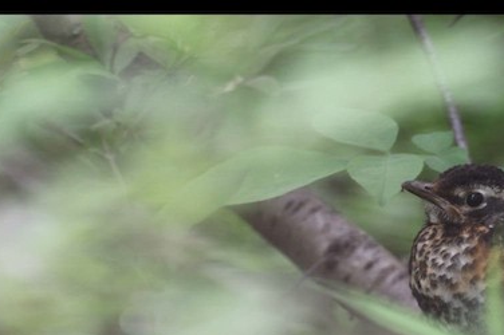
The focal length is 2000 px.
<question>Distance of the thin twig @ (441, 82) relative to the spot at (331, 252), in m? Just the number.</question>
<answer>0.114</answer>
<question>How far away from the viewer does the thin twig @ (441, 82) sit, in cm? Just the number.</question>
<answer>79.4</answer>
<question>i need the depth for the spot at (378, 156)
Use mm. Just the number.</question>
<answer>762</answer>
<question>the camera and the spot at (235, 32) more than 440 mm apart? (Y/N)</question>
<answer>Y</answer>
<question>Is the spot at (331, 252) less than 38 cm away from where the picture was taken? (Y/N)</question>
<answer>N</answer>
